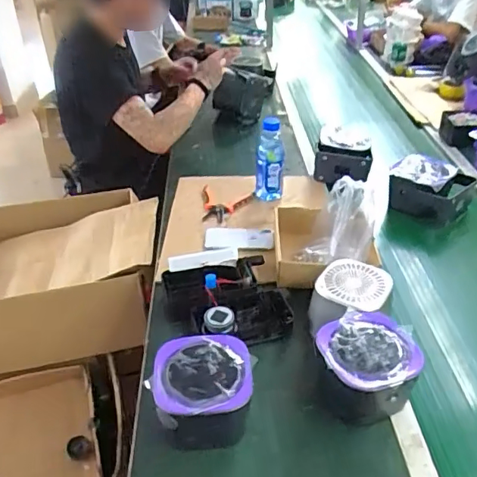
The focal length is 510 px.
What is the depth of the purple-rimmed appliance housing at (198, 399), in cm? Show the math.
Edge pixels: (199, 335), (199, 449)
Physical size ≈ 17.3 cm
Size in pixels = 449 - 335 = 114 px
Depth = focal length · physical size / size in pixels = 510 · 17.3 / 114 = 77.4 cm
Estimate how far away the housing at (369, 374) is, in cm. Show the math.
Edge pixels: (369, 312), (369, 423)
Physical size ≈ 17.8 cm
Size in pixels = 423 - 312 = 111 px
Depth = focal length · physical size / size in pixels = 510 · 17.8 / 111 = 81.8 cm
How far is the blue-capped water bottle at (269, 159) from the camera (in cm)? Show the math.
Edge pixels: (271, 116), (268, 201)
Physical size ≈ 21.2 cm
Size in pixels = √((271 - 268)² + (201 - 116)²) = 85 px
Depth = focal length · physical size / size in pixels = 510 · 21.2 / 85 = 127.2 cm
